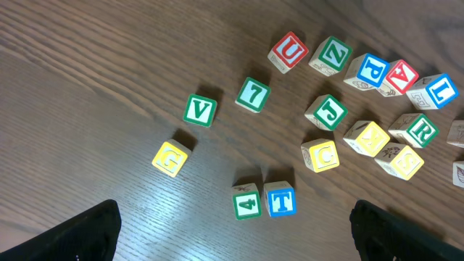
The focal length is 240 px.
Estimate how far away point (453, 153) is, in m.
0.298
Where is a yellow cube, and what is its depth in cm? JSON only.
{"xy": [172, 154], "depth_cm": 25.7}
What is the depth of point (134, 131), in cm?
28.5
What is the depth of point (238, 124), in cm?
28.8
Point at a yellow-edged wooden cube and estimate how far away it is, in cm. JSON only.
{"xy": [366, 137], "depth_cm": 26.3}
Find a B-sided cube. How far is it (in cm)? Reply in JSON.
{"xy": [326, 112], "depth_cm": 26.0}
